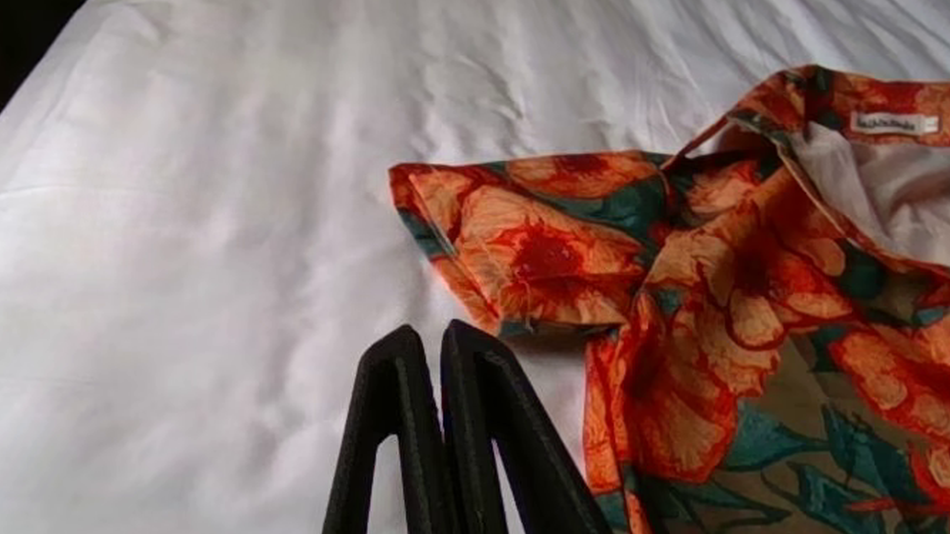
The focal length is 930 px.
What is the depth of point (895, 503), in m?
0.38
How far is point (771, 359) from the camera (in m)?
0.45
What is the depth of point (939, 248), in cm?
53.3
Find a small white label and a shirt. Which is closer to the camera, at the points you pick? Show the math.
Small white label: pixel (910, 124), depth ≈ 64.7 cm
Shirt: pixel (916, 309), depth ≈ 49.8 cm
Comparison: 49.8 < 64.7
Closer to the camera: shirt
